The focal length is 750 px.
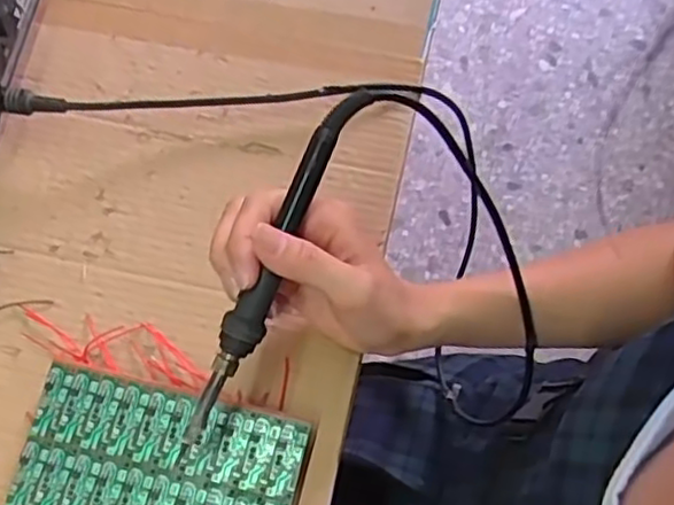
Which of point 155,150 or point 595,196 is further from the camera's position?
point 595,196

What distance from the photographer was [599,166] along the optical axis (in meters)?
1.327

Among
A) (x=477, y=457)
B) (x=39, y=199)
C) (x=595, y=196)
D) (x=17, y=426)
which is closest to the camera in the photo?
(x=17, y=426)

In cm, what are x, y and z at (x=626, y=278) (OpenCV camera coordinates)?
(17.9, 1.7, 47.0)

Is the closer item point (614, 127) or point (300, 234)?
point (300, 234)

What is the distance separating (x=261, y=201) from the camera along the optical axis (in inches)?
15.01

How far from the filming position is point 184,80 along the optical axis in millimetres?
520

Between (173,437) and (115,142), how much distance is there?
20.4 centimetres

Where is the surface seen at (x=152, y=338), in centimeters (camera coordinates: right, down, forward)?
(-11.4, 5.3, 45.3)

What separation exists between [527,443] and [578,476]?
6.83 inches

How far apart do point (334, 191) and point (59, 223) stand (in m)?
0.179

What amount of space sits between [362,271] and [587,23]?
120.9cm

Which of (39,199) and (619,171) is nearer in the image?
(39,199)

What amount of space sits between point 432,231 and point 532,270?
81.2 cm

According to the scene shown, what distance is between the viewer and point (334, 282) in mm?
370

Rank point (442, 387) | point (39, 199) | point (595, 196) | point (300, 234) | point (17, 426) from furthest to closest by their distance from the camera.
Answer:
1. point (595, 196)
2. point (442, 387)
3. point (39, 199)
4. point (17, 426)
5. point (300, 234)

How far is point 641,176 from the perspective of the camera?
1325 mm

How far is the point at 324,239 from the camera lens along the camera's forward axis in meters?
0.391

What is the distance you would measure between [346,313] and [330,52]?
219 mm

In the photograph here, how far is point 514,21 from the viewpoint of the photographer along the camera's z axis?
4.632 feet

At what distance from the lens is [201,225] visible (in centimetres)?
47.9

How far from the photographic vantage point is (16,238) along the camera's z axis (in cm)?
48.0

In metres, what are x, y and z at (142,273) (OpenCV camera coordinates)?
(-0.123, 0.014, 0.471)
